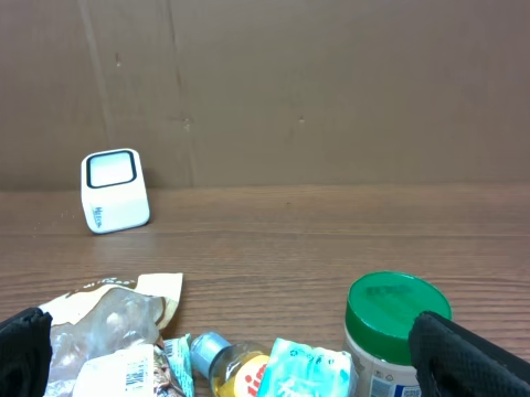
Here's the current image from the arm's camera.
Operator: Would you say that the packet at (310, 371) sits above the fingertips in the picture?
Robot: No.
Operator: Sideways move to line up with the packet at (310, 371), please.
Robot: That's 41mm right.
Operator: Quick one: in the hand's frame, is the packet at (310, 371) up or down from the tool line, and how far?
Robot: Go 110mm down.
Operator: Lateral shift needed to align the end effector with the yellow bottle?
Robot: For the yellow bottle: 6mm left.
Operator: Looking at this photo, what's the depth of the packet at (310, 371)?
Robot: About 210mm.
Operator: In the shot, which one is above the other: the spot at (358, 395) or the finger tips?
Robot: The finger tips appear above the spot at (358, 395) in the shot.
